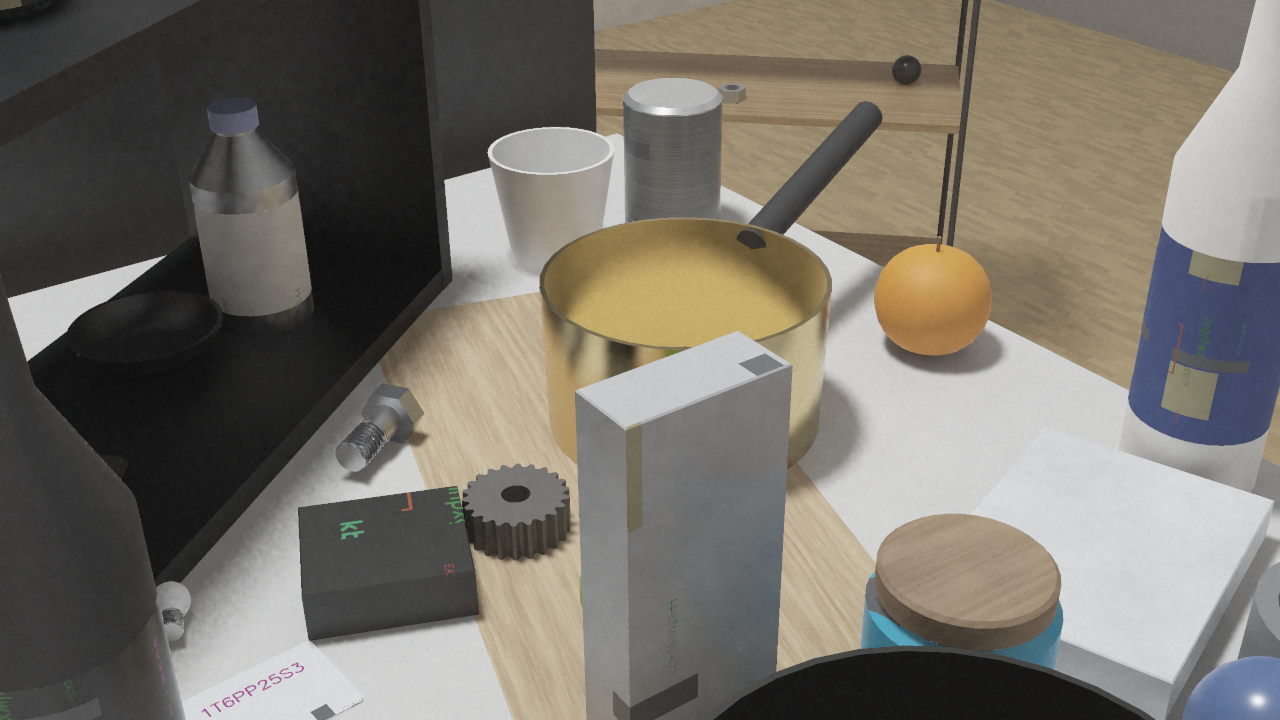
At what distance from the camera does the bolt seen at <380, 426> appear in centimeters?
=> In this image, the depth of the bolt seen at <380, 426> is roughly 82.9 cm.
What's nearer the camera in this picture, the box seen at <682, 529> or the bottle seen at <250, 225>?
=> When the box seen at <682, 529> and the bottle seen at <250, 225> are compared by distance to the camera, the closer is the box.
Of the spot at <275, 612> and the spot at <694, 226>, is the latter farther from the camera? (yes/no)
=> Yes
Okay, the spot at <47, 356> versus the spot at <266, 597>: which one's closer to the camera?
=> From the camera's viewpoint, the closer of the spot at <47, 356> and the spot at <266, 597> is the spot at <266, 597>.
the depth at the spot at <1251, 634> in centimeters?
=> The distance between the lens and the spot at <1251, 634> is 65.3 cm.
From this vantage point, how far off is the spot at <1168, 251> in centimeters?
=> From where the picture was taken, the spot at <1168, 251> is about 75.0 cm away.
